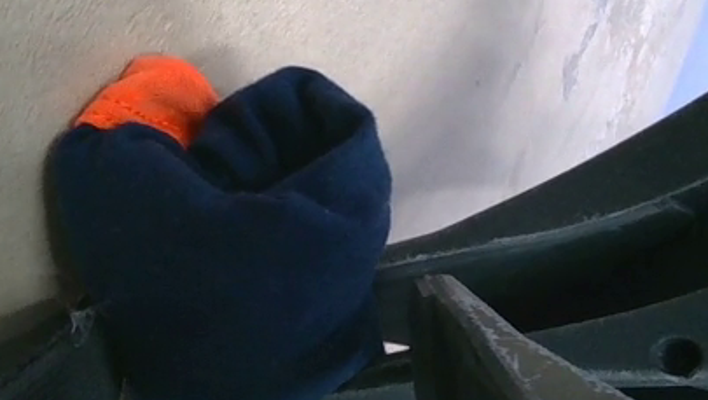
Prompt: Is the point at (128, 198) less than 90 mm away from where the picture was taken? Return a boolean.
Response: false

Prompt: I'm wondering how far the point at (93, 369) is from the point at (149, 159).
Response: The distance from the point at (149, 159) to the point at (93, 369) is 34 mm.

Prompt: Need depth of the point at (436, 226) from the camera.
Response: The distance from the camera to the point at (436, 226) is 289 mm.

Prompt: When you look at this photo, can you tell me which of the two, the point at (500, 172) or the point at (149, 159), is positioned farther away from the camera that took it?
Response: Of the point at (500, 172) and the point at (149, 159), the one sitting further away is the point at (500, 172).

Prompt: What's the z-distance of the point at (179, 196) from the camera?
Response: The camera is separated from the point at (179, 196) by 118 mm.

